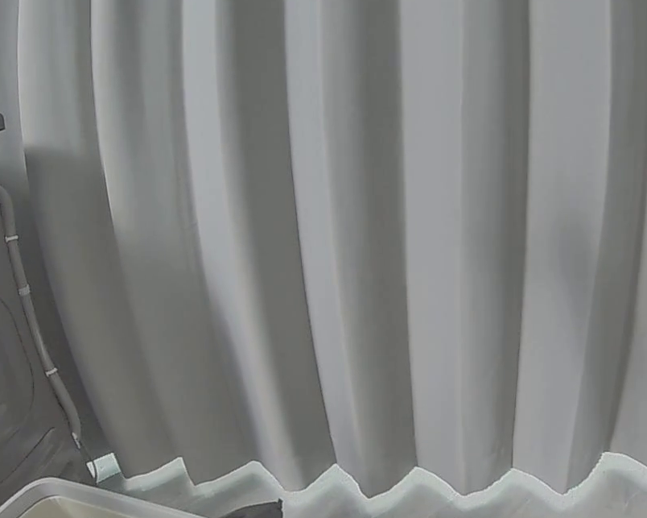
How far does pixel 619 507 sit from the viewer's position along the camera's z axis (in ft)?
1.925

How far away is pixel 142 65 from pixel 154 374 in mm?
564

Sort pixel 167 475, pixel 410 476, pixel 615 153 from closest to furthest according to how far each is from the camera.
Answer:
pixel 615 153 → pixel 410 476 → pixel 167 475

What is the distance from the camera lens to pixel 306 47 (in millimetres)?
632

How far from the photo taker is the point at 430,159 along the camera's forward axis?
24.53 inches

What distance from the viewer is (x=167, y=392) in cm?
84.4

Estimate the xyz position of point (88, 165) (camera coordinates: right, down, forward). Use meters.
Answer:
(-0.479, -0.187, 0.839)

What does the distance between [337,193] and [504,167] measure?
0.838 ft

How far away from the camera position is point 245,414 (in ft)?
2.868

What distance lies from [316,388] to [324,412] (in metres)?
0.062

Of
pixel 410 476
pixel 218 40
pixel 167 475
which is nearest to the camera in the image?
pixel 218 40

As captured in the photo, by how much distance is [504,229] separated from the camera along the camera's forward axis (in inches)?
24.07

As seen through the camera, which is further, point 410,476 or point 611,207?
point 410,476

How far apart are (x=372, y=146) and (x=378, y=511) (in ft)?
2.266

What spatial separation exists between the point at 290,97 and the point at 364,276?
0.318 meters

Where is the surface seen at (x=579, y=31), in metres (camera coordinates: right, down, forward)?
(0.343, -0.345, 0.491)

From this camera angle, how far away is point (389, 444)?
0.760 m

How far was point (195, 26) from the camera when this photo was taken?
2.271 feet

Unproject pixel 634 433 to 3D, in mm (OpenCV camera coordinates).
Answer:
(605, 354, 634)

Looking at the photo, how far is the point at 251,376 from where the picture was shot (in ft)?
2.602

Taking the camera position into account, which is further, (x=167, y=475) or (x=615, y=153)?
(x=167, y=475)

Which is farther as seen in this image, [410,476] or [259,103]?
[410,476]

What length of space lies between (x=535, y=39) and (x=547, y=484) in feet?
2.703
